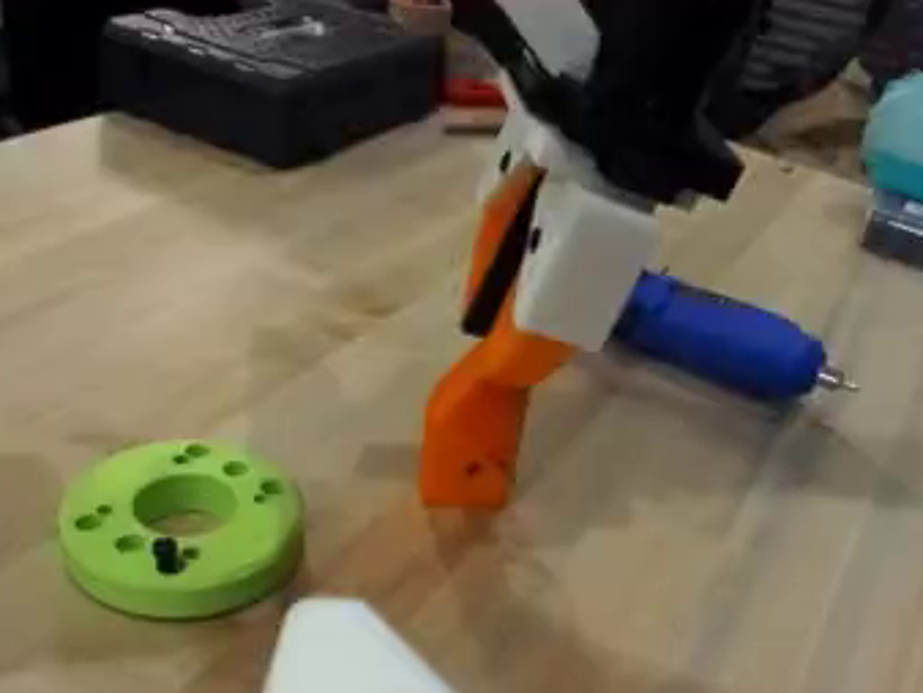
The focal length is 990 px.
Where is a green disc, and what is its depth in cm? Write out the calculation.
Pixel: (211, 541)
Edge pixels: (58, 530), (301, 530)
Size in pixels = 301 - 58 = 243 px
Actual size: about 8.6 cm
Distance = focal length * actual size / size in pixels = 990 * 8.6 / 243 = 35.0 cm
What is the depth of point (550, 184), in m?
0.35
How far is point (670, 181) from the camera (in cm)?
33.1
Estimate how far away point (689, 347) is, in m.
0.56
